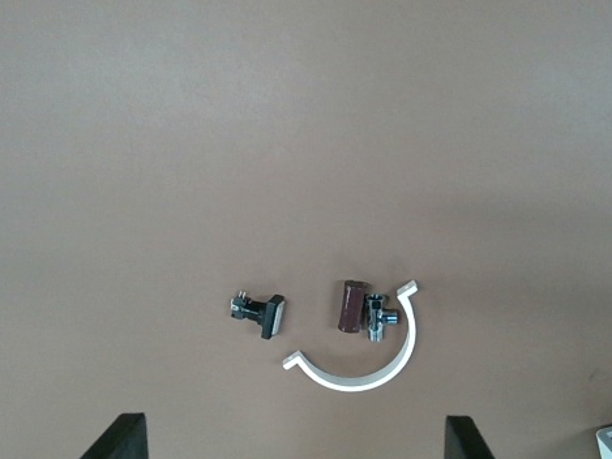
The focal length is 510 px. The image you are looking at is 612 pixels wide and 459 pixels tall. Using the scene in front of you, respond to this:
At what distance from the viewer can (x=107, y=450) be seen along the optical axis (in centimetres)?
12.9

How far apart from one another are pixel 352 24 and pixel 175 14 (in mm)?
203

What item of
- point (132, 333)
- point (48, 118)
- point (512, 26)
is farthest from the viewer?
point (132, 333)

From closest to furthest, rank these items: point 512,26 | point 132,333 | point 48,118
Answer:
1. point 512,26
2. point 48,118
3. point 132,333

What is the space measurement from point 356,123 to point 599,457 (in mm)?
555

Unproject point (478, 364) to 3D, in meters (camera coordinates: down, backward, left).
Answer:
(0.176, -0.643, -0.225)

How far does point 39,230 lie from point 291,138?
344 millimetres

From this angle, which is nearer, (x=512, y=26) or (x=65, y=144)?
(x=512, y=26)

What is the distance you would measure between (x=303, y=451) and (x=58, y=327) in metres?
0.372

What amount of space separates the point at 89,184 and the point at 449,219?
1.466 ft

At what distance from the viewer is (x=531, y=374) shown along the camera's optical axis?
640 millimetres

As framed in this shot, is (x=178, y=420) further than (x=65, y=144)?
Yes

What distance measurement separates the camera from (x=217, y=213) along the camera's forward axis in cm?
63.4

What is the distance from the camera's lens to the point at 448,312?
0.633 m

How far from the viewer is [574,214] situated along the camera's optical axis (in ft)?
1.961

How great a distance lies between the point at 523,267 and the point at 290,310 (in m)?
0.298

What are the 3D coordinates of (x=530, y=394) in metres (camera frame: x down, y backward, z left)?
(0.218, -0.645, -0.297)

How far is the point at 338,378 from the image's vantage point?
657mm

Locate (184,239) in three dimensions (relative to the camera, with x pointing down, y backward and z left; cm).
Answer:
(1.3, -64.4, 15.2)

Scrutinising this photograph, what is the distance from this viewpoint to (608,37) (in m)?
0.559

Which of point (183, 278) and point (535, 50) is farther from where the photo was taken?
point (183, 278)

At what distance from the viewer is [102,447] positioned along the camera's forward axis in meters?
0.130

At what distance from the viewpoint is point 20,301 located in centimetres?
67.9
